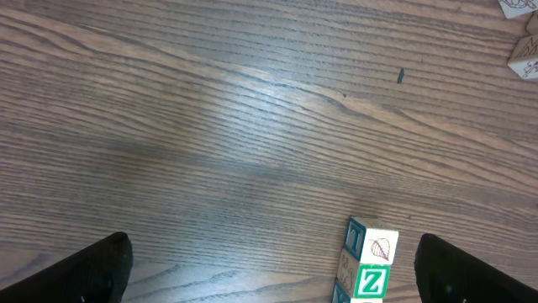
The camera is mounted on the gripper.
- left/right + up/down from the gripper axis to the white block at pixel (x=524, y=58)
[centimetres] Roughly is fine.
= right 24, up 4
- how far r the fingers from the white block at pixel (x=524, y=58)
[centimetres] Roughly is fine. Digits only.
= 31
